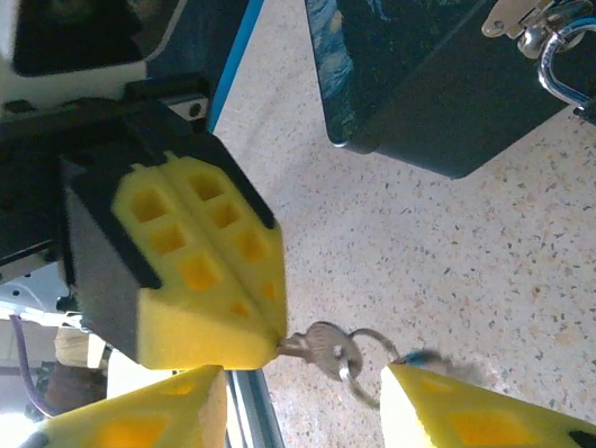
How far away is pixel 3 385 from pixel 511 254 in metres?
4.466

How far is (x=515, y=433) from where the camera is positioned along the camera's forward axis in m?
0.065

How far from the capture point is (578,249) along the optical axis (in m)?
0.166

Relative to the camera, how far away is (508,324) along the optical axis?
0.185 metres

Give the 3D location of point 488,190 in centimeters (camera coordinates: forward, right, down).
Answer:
(20.6, 9.0, -1.6)

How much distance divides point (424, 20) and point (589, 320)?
0.123 meters

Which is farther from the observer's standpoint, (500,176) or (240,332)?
(500,176)

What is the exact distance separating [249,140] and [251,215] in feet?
1.228

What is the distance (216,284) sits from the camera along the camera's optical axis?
0.388ft

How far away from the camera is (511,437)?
2.61 inches

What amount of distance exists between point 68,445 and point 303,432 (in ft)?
0.872

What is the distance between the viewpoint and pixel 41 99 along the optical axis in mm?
130

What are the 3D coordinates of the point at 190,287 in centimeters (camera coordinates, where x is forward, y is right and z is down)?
(11.6, -2.8, 1.7)

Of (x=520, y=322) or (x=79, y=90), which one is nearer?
(x=79, y=90)

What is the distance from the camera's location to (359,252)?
0.284 m

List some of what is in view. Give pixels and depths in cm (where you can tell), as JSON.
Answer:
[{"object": "key", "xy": [317, 347]}, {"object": "silvery hasp", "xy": [521, 7], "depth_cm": 13.4}, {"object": "padlock", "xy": [551, 66], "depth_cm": 14.6}, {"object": "tin", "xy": [442, 73], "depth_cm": 15.6}]

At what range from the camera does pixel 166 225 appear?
0.393 ft
